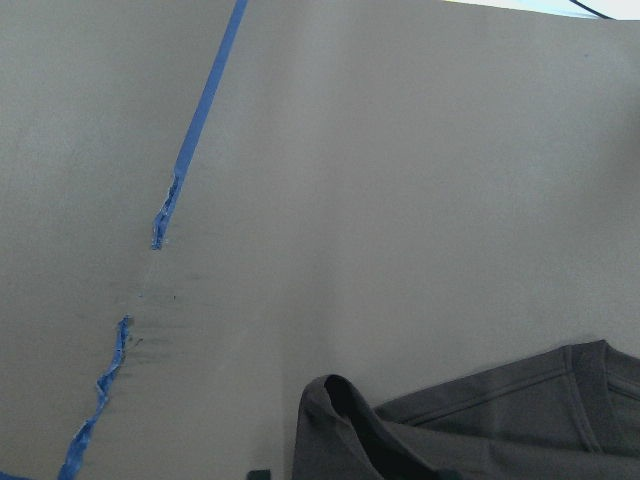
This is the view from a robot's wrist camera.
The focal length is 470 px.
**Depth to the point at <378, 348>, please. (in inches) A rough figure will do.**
around 11 inches

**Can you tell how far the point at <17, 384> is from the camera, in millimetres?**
around 268 millimetres

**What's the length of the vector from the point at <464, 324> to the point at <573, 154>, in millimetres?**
around 151 millimetres

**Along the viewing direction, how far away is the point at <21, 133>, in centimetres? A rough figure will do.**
around 34 centimetres

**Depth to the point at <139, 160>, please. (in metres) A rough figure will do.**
around 0.33 metres

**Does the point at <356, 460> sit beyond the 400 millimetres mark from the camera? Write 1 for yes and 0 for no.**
0

